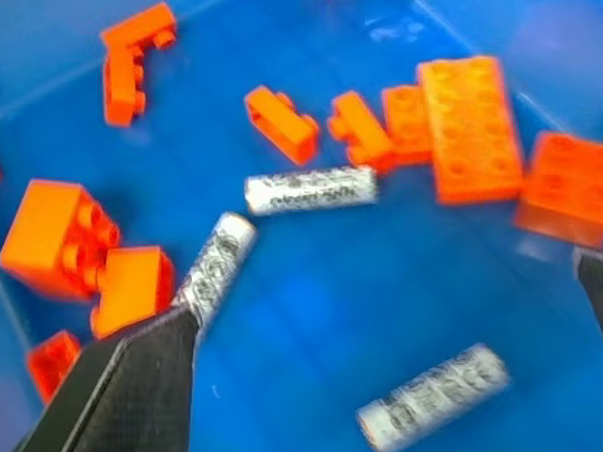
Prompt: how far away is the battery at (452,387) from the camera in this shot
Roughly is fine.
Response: 7 inches

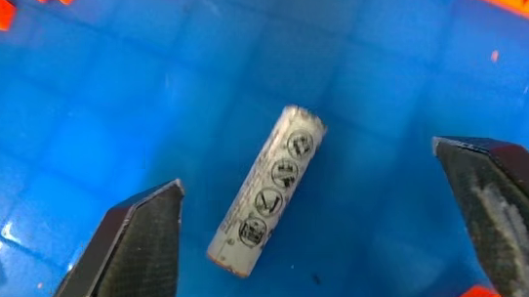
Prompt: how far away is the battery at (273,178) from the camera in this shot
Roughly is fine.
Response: 5 inches

